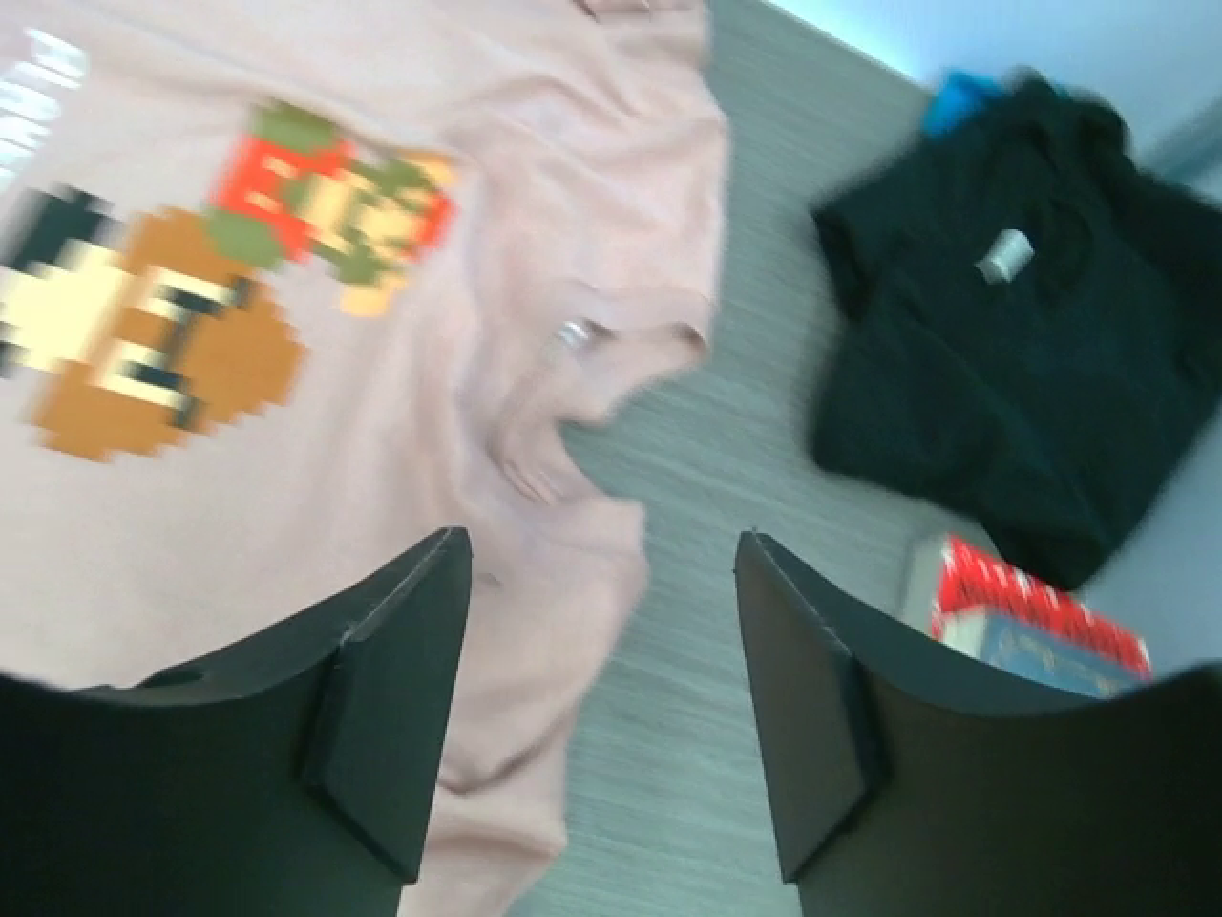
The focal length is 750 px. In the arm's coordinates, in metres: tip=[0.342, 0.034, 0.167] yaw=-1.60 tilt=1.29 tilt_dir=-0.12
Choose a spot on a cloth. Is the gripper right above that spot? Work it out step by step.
Cloth: at (1037, 402)
Where the gripper would land: (485, 648)
Error right in the picture ≈ 0.250 m
Error up in the picture ≈ 0.124 m
Picture right, in the arm's axes = (cos(yaw), sin(yaw)) = (cos(-1.60), sin(-1.60)) = (-0.029, -1.000)
Picture up, in the arm's axes = (-sin(yaw), cos(yaw)) = (1.000, -0.029)
Move = error right × picture right + error up × picture up = 0.250 × (-0.029, -1.000) + 0.124 × (1.000, -0.029) = (0.117, -0.254) m
New position = tip + move = (0.342, 0.034) + (0.117, -0.254) = (0.459, -0.220) m
Distance to move = √(0.117² + (-0.254)²) = 0.280 m
Lined up (within 0.02 m)? 0.280 ≥ 0.02, so no
